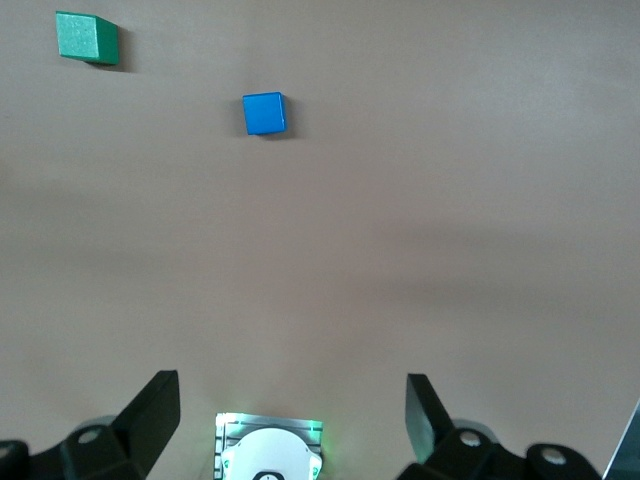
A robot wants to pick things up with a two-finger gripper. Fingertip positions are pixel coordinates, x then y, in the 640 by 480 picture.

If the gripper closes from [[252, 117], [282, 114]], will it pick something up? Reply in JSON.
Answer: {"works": false, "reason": "too_narrow"}

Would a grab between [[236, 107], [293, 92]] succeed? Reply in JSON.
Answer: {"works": true}

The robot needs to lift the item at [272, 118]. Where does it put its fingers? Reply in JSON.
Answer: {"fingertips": [[240, 116], [293, 111]]}

